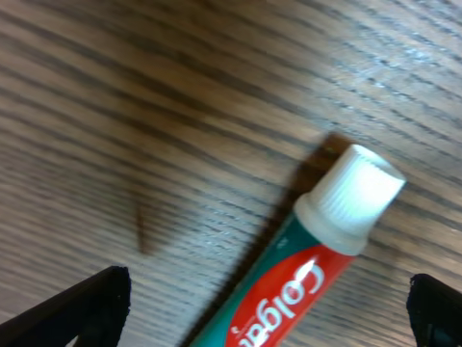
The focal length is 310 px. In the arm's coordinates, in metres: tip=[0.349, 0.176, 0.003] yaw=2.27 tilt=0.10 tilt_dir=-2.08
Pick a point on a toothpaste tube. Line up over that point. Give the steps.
Toothpaste tube: pixel (319, 241)
Where the gripper would land: (264, 285)
Offset right in the picture ≈ 0.014 m
Offset up in the picture ≈ 0.022 m
Picture right, in the arm's axes = (cos(yaw), sin(yaw)) = (cos(2.27), sin(2.27)) = (-0.644, 0.765)
Picture up, in the arm's axes = (-sin(yaw), cos(yaw)) = (-0.765, -0.644)
Move = offset right · picture right + offset up · picture up = 0.014 · (-0.644, 0.765) + 0.022 · (-0.765, -0.644) = (-0.026, -0.003) m
New position = tip + move = (0.349, 0.176) + (-0.026, -0.003) = (0.323, 0.173) m
Distance to move = √((-0.026)² + (-0.003)²) = 0.026 m
Lined up already (within 0.02 m)? 0.026 ≥ 0.02, so no
